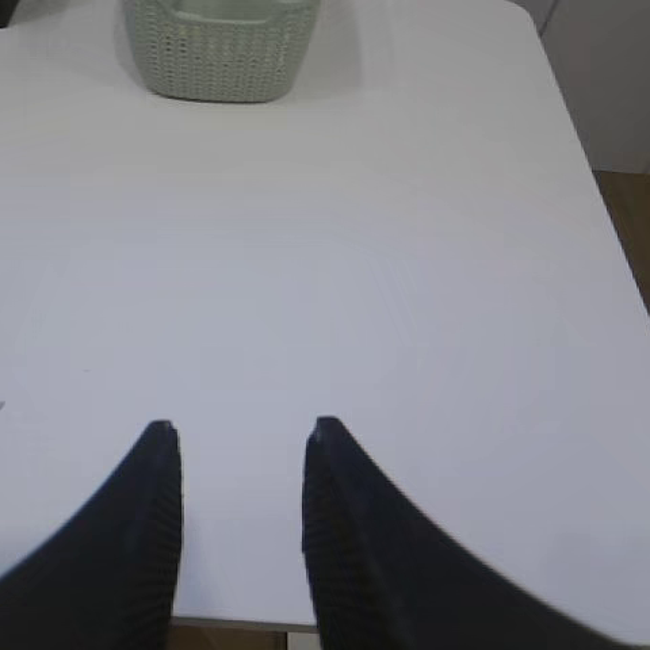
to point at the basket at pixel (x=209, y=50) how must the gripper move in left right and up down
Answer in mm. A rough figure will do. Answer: left 14, up 37
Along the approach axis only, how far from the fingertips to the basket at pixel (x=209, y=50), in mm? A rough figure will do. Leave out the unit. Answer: 410
